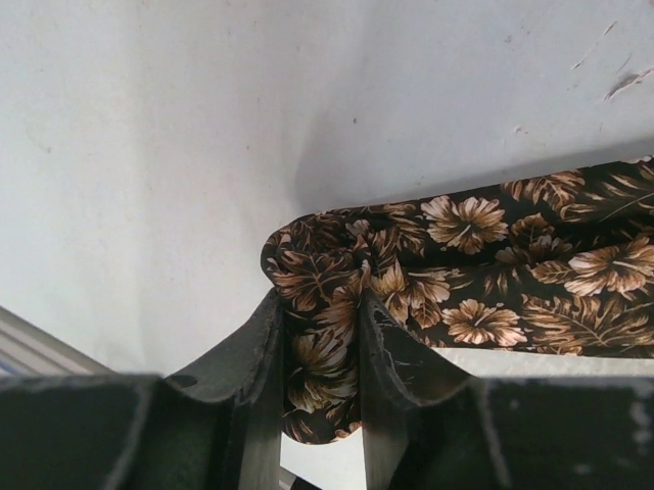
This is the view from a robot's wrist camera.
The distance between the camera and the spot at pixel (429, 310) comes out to 154 millimeters.
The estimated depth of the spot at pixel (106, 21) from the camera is 163 millimeters.
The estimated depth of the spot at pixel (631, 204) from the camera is 113 millimeters.
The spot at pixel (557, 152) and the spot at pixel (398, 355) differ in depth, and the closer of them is the spot at pixel (398, 355).
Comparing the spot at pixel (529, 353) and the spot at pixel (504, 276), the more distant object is the spot at pixel (529, 353).
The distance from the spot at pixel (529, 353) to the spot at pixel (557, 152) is 73 millimeters.
